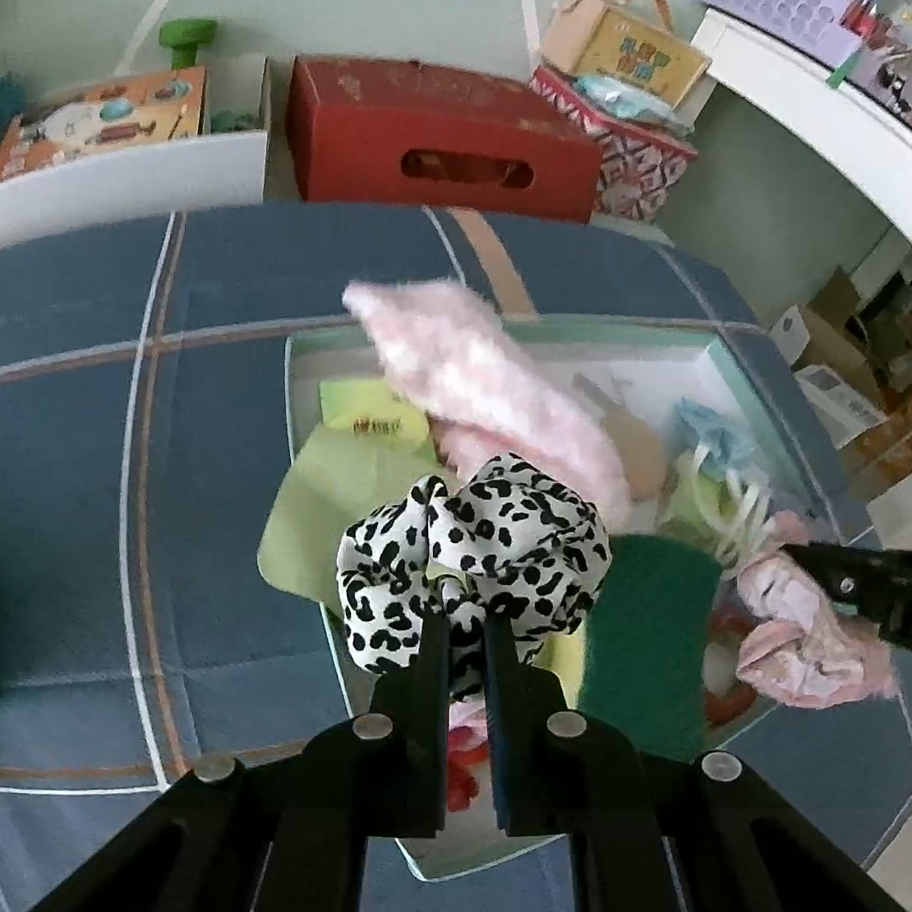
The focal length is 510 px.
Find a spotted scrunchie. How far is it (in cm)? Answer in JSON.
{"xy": [518, 548], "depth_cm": 12.5}
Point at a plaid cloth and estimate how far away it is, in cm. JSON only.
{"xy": [75, 403], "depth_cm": 20.1}
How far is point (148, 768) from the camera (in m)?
0.145
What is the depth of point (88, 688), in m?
0.150
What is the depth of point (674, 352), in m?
0.324
